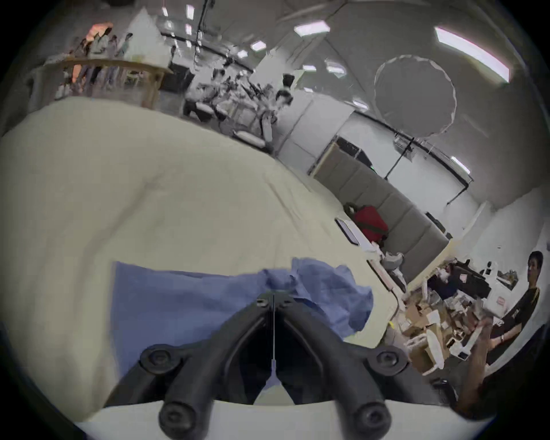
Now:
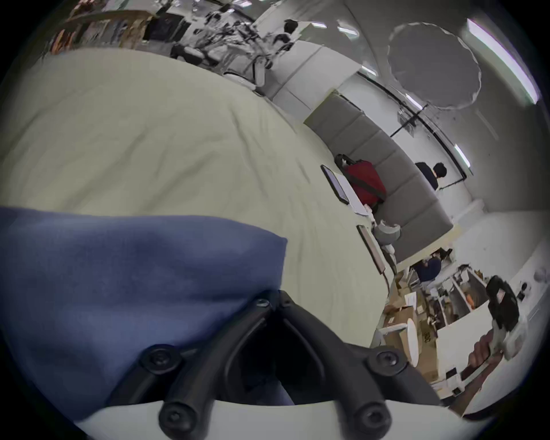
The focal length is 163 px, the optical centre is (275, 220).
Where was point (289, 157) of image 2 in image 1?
[315, 220]
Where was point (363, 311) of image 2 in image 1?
[376, 311]
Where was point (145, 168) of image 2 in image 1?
[261, 242]
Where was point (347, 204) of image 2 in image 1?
[357, 245]
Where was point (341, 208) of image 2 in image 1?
[353, 249]
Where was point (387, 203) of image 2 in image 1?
[390, 237]
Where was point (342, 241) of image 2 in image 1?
[356, 271]
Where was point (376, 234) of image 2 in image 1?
[384, 263]
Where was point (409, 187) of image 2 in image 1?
[406, 220]
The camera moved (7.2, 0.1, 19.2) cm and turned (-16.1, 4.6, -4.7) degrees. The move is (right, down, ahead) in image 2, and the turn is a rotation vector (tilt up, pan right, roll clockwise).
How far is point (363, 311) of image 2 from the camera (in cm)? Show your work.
Same point in image 1: (376, 311)
Lens distortion: too large to triangulate
Depth by eye ≈ 23.0 cm
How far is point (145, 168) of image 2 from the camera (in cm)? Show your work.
Same point in image 1: (261, 242)
Lens distortion: too large to triangulate
Depth by eye ≈ 11.8 cm
